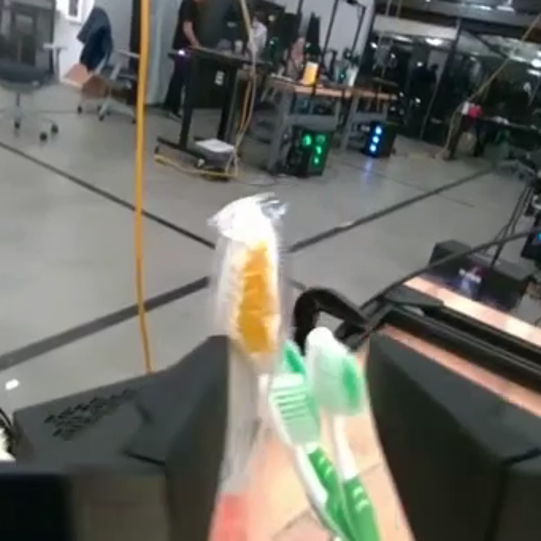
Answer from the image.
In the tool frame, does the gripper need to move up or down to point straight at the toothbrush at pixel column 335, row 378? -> Shift down.
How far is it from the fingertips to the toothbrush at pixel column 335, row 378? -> Close to 5.2 cm.
